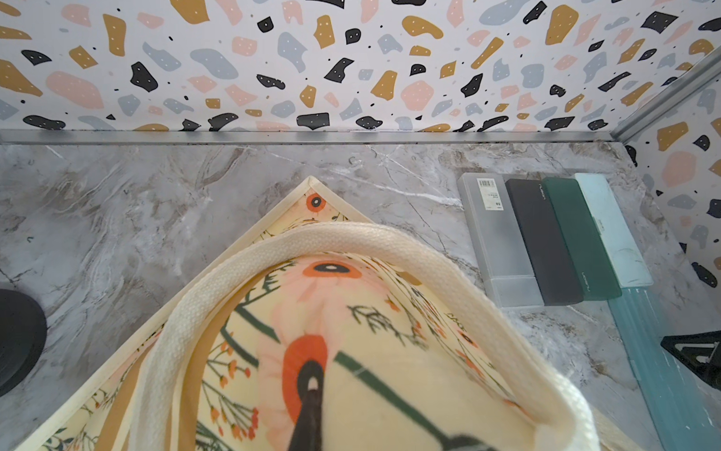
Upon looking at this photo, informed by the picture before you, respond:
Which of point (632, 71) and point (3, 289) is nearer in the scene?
point (3, 289)

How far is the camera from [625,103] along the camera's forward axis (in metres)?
0.66

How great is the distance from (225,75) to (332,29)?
0.16m

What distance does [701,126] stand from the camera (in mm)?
640

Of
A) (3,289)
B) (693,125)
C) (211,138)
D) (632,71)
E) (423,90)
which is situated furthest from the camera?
(693,125)

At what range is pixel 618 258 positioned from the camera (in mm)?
545

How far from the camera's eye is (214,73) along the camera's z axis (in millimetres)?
416

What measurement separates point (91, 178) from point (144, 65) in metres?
0.16

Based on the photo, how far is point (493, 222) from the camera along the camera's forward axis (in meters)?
0.53

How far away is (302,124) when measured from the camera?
529 millimetres

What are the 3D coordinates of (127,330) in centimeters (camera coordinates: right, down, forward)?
(-27.5, 11.5, 34.6)

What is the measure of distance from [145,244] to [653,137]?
95.2cm

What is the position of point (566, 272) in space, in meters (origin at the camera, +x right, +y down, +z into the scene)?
(0.309, 0.067, 0.508)

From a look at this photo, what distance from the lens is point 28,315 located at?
1.042 feet

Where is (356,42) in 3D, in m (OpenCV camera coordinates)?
(-0.007, -0.229, 0.424)

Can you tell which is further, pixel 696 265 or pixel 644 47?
pixel 696 265

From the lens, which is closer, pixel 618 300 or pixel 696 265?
pixel 618 300

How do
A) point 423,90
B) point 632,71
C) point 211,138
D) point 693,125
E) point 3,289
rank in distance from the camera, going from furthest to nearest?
1. point 693,125
2. point 632,71
3. point 423,90
4. point 211,138
5. point 3,289

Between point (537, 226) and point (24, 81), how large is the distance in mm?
744

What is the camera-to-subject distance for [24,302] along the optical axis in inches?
12.66

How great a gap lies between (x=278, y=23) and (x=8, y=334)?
0.44m

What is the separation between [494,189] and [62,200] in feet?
2.09

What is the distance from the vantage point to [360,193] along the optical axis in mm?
503
